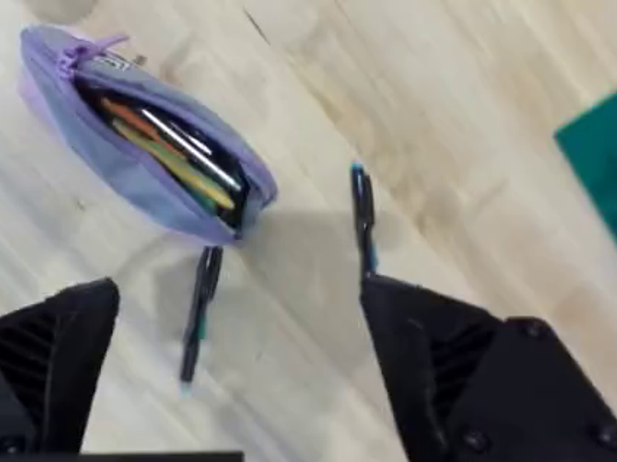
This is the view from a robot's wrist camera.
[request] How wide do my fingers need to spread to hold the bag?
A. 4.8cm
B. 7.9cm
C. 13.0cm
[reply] B.
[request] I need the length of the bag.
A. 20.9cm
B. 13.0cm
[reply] A.
